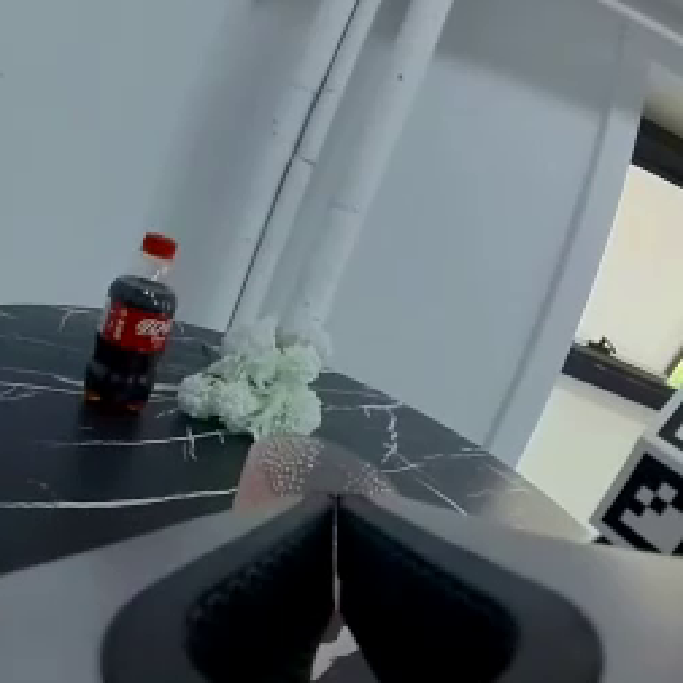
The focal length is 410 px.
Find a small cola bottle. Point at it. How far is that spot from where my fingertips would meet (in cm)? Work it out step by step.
Where the fingertips would meet: pixel (346, 487), depth: about 11.0 cm
Small cola bottle: pixel (130, 330), depth: about 31.8 cm
Forward = object depth - fingertip depth = 31.8 - 11.0 = 20.8 cm
Right of the fingertips: about -16.3 cm
Down from the fingertips: about -2.8 cm
Total distance = sqrt(forward^2 + right^2 + down^2) = sqrt(20.8^2 + (-16.3)^2 + (-2.8)^2) = 26.6 cm
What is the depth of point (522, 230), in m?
0.970
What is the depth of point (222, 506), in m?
0.276
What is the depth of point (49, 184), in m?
0.634
